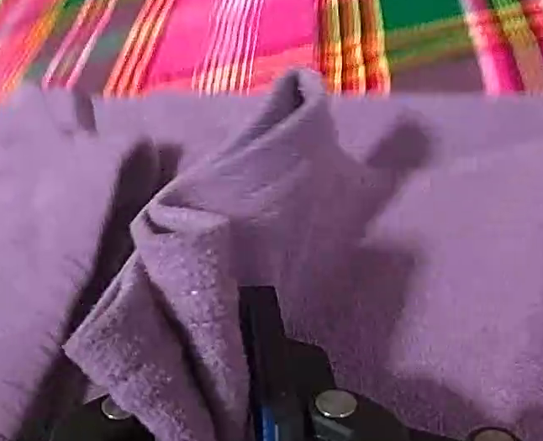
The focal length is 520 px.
I need the actual distance from the point at (x=332, y=49) to the point at (x=165, y=151), not the on-screen one.
a: 1.6 inches b: 1.1 inches c: 3.3 inches d: 2.3 inches
Answer: c
What is the true 3D distance from the point at (x=536, y=290) to the point at (x=225, y=384)?
a: 0.9 inches b: 5.5 inches c: 1.7 inches d: 3.0 inches
Answer: d
Report the point-to-point distance between the point at (x=177, y=124) and the point at (x=317, y=165).
a: 7.8 inches b: 15.3 inches c: 30.1 inches d: 4.0 inches
Answer: d
